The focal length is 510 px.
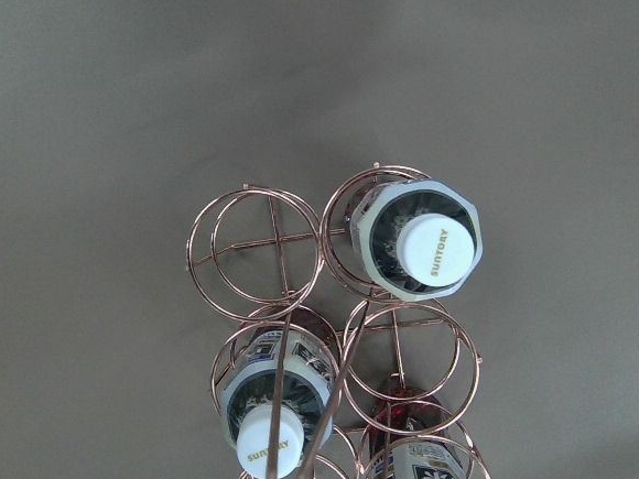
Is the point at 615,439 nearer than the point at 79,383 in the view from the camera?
Yes

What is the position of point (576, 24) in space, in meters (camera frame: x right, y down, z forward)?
(0.202, -0.169, 0.410)

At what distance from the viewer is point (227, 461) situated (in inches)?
17.97

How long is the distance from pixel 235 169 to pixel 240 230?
2.08 inches

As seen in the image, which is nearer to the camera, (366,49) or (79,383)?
(366,49)

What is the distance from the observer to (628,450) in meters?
0.43

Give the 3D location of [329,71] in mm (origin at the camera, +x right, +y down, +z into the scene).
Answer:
(8, -139, 426)

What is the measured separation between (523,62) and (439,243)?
0.25 metres

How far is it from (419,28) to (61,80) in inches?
12.10

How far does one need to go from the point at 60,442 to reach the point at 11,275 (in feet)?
0.53

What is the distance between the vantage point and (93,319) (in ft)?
1.50

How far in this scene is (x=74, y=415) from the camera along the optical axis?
463 mm

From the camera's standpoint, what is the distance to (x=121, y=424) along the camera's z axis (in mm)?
461

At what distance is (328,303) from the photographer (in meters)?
0.44

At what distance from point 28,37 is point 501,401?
0.51 metres

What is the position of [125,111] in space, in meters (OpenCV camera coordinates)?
(-0.168, -0.110, 0.441)

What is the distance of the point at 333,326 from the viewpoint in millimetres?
440

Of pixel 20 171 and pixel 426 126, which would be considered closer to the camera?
pixel 426 126

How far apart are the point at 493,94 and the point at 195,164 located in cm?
25.2

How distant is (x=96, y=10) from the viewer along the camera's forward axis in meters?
0.44

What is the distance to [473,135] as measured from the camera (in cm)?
42.2
